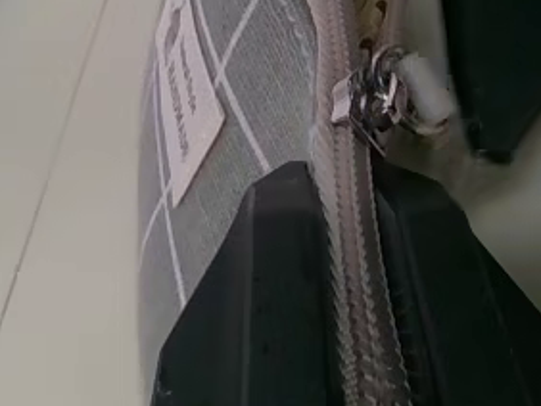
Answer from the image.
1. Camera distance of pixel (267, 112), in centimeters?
It's roughly 11.8 cm from the lens.
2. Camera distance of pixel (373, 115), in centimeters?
It's roughly 8.9 cm from the lens.
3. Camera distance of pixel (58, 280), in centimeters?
It's roughly 27.6 cm from the lens.
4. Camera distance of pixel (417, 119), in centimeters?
It's roughly 9.3 cm from the lens.
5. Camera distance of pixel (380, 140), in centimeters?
It's roughly 8.9 cm from the lens.
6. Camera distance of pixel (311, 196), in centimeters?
It's roughly 8.0 cm from the lens.
